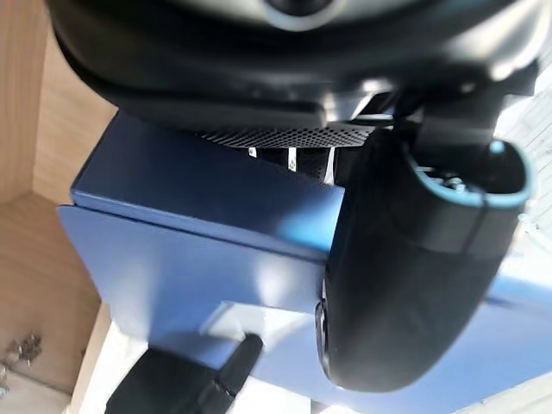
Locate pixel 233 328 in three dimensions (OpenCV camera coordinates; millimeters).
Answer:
(-33, 67, 158)

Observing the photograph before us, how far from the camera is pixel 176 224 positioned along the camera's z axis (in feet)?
0.304

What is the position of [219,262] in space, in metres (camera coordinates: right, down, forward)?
(-0.027, 0.018, 0.104)

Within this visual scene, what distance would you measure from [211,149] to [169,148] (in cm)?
1.6

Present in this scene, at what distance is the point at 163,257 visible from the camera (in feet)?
0.350

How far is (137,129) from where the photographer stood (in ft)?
0.331

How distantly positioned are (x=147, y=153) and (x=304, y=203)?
2.43 inches

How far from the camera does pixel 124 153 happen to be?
0.316 feet

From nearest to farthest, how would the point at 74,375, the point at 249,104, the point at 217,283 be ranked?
the point at 249,104
the point at 217,283
the point at 74,375

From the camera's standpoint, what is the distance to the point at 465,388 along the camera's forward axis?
0.159 m

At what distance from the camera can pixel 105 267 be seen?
11.8 cm

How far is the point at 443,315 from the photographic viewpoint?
0.173ft

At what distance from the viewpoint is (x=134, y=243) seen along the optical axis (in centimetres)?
10.3

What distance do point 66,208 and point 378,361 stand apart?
113 mm

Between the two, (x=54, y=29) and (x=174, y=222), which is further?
(x=174, y=222)

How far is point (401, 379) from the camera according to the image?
0.218 ft

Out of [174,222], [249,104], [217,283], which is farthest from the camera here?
[217,283]

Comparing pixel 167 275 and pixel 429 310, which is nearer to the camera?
pixel 429 310

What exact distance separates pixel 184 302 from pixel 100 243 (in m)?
0.047

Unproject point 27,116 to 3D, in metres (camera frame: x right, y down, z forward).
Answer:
(-0.536, -0.211, 0.522)

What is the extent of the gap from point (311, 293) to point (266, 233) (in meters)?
0.038

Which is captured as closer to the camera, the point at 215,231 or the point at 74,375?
the point at 215,231

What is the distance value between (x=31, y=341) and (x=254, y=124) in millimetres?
603
